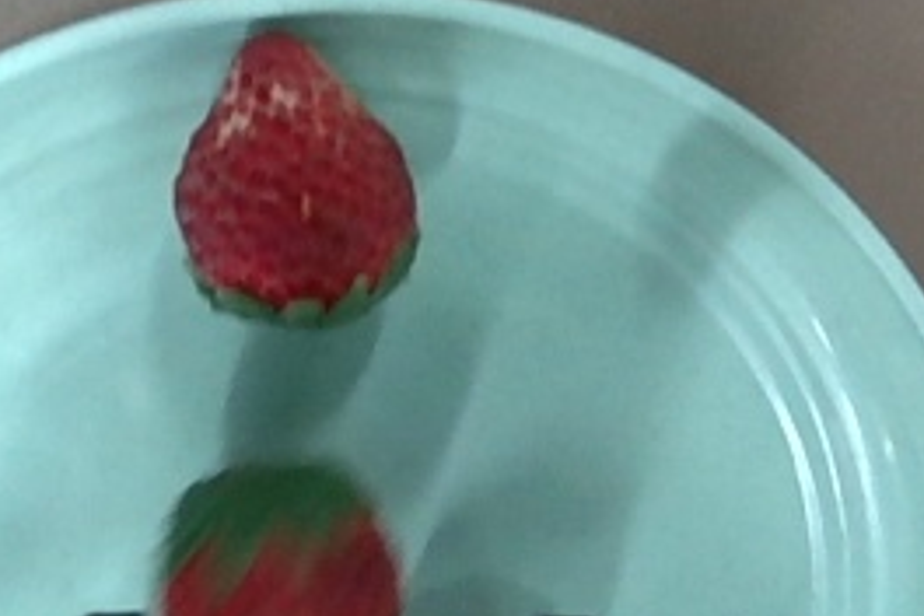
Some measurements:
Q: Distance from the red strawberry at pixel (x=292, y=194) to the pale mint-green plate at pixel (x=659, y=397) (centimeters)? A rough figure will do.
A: Approx. 7 cm.
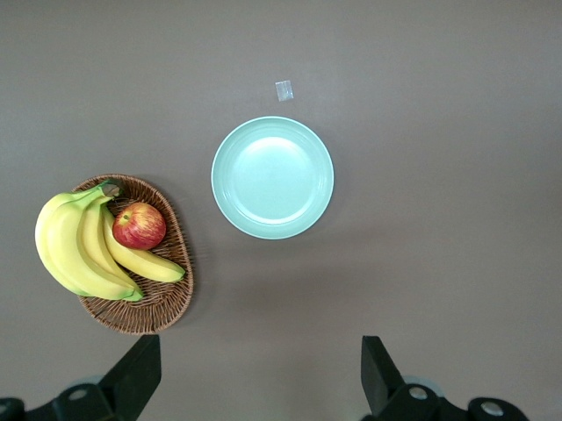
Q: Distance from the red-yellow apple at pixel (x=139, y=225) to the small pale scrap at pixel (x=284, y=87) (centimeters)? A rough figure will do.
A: Approx. 32 cm.
